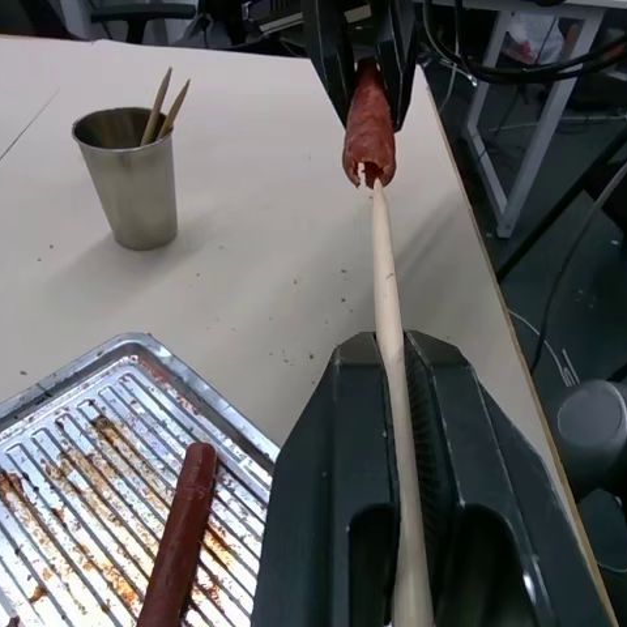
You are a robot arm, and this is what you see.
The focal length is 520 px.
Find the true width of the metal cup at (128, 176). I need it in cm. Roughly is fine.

5 cm

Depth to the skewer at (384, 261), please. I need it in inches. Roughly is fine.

5 in

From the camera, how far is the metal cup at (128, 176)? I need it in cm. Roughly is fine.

34 cm

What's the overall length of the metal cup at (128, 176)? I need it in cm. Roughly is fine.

10 cm

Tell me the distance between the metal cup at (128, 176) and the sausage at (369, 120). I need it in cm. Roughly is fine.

23 cm

